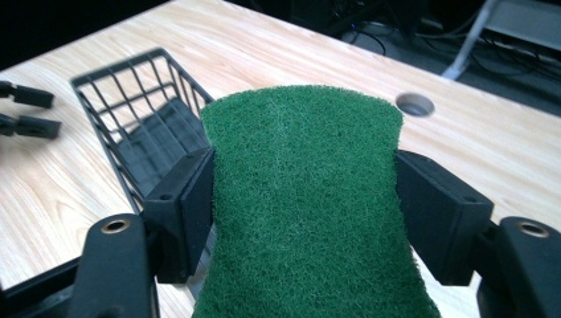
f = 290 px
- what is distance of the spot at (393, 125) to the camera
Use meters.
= 0.099
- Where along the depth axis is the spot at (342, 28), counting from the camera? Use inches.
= 66.1
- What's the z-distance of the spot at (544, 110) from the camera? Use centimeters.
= 131.4
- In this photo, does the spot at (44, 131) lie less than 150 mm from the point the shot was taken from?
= no
